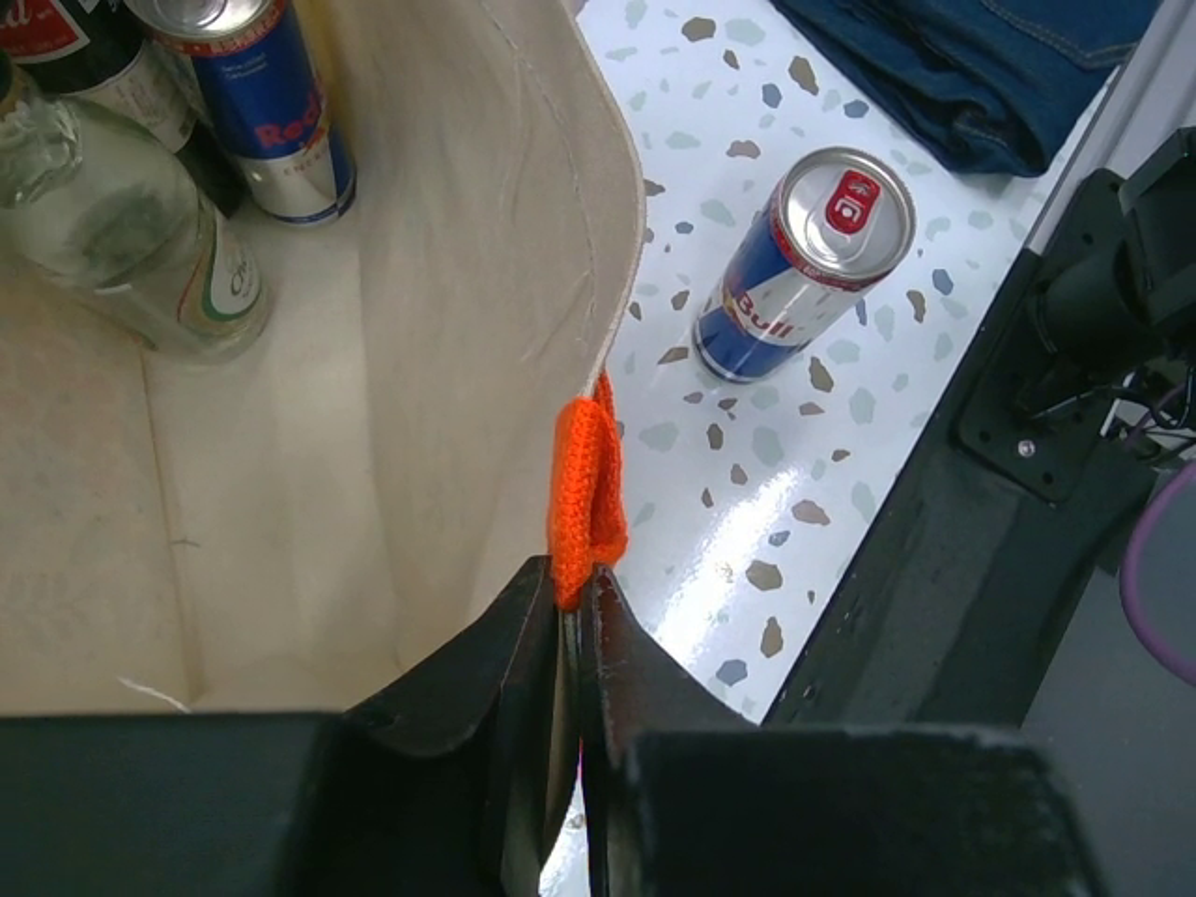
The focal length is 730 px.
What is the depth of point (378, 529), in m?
0.345
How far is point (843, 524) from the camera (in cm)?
37.6
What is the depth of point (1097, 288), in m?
0.354
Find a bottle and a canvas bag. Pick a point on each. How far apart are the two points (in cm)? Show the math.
Bottle: pixel (101, 206), depth ≈ 23.6 cm
Canvas bag: pixel (264, 531), depth ≈ 33.9 cm
Gap across the image ≈ 11.8 cm
Depth gap = 33.9 − 23.6 = 10.3 cm
Total distance = √(gap across the image² + depth gap²) = √(11.8² + 10.3²) = 15.7 cm
